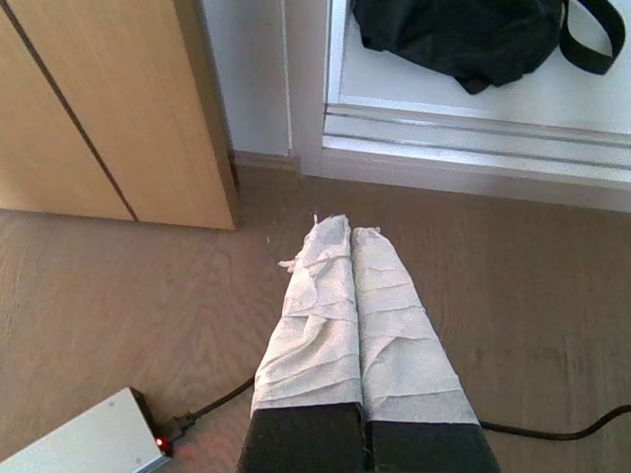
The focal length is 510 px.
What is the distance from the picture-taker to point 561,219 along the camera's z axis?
84.5 centimetres

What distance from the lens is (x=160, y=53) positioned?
1.580ft

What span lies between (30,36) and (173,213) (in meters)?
0.34

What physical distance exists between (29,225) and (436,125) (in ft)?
2.27

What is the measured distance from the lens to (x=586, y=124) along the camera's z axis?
0.84m

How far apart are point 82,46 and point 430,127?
0.54 m

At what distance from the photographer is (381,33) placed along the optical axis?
2.702ft

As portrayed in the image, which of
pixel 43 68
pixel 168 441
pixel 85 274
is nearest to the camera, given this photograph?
pixel 43 68

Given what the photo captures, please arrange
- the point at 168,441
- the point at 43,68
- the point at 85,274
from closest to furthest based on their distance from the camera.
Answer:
the point at 43,68 → the point at 168,441 → the point at 85,274

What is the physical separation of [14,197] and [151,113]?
0.35 m

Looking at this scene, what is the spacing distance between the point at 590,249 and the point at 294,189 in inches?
19.27

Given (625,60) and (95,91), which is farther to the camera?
(625,60)

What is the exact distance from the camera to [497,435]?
0.68 m

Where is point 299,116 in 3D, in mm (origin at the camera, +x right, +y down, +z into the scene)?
(-24, -174, 743)

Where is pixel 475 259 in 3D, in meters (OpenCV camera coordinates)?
(0.253, 0.036, 0.806)

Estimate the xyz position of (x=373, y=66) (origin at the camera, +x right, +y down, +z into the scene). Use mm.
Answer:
(99, -292, 881)

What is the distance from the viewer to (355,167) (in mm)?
846

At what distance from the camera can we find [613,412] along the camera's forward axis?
68.6cm

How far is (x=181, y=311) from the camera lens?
29.73 inches

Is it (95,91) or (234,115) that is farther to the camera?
(234,115)

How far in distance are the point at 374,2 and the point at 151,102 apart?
1.444 ft

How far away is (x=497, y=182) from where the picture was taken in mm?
836
